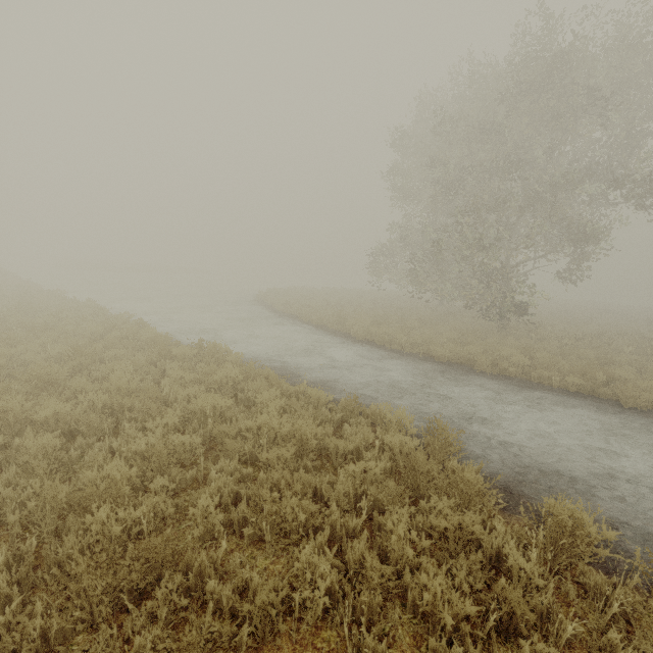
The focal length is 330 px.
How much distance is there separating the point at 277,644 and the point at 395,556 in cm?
134

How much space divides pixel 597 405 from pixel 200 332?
14129 mm

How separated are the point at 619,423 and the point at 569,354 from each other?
5.22 m

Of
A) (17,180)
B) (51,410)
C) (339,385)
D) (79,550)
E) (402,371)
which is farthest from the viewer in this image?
(17,180)

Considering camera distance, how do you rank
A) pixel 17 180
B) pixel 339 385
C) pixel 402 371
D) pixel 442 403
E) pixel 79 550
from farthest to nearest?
pixel 17 180 > pixel 402 371 > pixel 339 385 > pixel 442 403 > pixel 79 550

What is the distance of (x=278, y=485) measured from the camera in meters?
4.24

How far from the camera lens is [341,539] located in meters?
3.93

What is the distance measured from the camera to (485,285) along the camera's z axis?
1683 cm

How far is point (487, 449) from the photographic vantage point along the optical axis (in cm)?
631

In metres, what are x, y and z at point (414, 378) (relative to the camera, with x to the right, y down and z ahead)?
(2.75, 1.61, 10.18)

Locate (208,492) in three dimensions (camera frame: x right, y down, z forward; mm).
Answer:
(-1430, 2011, 3961)

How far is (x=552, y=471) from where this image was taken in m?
5.74

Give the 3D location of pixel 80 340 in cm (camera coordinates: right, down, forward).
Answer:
(-769, 43, 1020)

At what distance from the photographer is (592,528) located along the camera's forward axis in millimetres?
3555

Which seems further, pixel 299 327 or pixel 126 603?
pixel 299 327

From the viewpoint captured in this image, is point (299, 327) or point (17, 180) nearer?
point (299, 327)

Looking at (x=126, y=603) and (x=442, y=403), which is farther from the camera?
(x=442, y=403)

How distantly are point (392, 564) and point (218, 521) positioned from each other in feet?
6.44

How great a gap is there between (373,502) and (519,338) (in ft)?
43.1

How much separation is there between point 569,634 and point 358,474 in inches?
96.8

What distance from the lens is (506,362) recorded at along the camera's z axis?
35.9 feet

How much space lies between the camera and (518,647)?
2.92 metres
